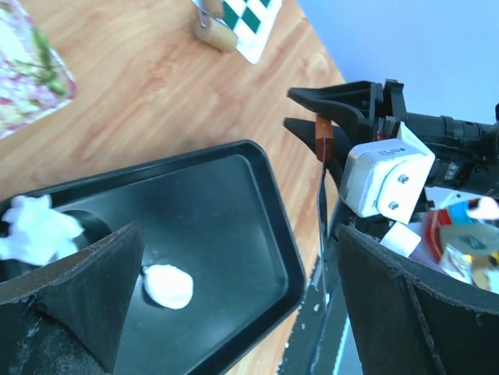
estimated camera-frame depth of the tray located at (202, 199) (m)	0.415
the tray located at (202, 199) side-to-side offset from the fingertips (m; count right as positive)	-0.048
